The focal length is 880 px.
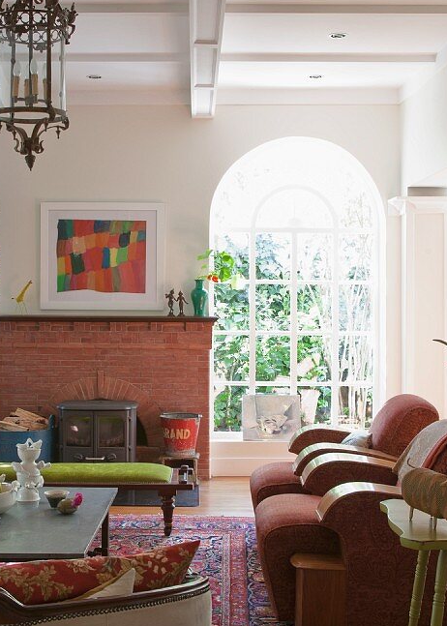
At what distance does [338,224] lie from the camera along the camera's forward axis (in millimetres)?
7719

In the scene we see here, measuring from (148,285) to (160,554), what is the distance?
502 centimetres

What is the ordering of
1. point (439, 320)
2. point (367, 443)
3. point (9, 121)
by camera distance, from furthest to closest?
point (439, 320), point (367, 443), point (9, 121)

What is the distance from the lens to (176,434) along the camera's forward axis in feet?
21.9

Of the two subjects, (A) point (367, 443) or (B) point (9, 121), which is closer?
(B) point (9, 121)

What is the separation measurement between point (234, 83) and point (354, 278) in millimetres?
2032

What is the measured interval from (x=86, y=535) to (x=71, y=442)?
3.02 m

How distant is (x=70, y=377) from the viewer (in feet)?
23.2

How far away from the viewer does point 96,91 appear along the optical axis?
7.10 metres

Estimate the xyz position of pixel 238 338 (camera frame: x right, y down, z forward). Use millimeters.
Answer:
(130, 221, 7666)

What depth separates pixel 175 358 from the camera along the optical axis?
23.2 feet

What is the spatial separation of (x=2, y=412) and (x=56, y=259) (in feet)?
4.34

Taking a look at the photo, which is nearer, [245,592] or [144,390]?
[245,592]

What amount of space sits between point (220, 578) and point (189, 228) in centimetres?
337

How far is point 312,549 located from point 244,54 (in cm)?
358

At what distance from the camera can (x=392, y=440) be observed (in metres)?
4.81

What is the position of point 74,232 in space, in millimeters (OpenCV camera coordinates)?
(-1218, -658, 7168)

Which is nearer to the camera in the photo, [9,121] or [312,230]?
[9,121]

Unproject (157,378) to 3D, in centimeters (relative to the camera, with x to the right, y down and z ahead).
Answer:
(-54, 53, 707)

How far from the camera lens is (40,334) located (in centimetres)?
706

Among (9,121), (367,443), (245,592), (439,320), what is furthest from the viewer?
(439,320)

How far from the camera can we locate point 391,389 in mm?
7227

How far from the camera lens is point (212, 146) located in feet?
23.7
